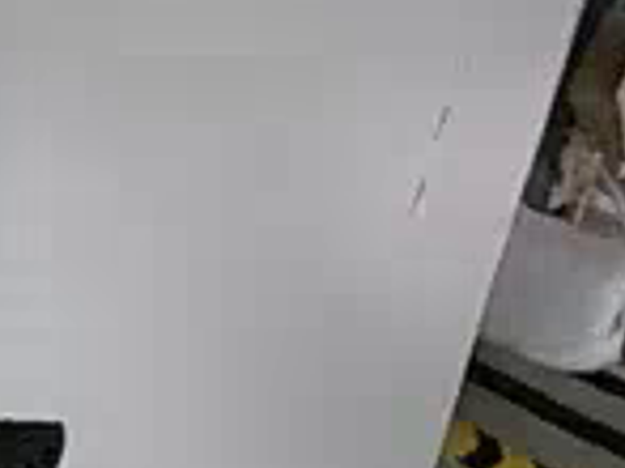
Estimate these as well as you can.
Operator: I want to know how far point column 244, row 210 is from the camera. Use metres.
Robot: It's about 0.307 m away.
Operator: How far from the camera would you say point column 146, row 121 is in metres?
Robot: 0.251 m.
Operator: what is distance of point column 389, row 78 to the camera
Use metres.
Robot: Roughly 0.348 m from the viewpoint.
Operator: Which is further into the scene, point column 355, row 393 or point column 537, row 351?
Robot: It's point column 537, row 351.
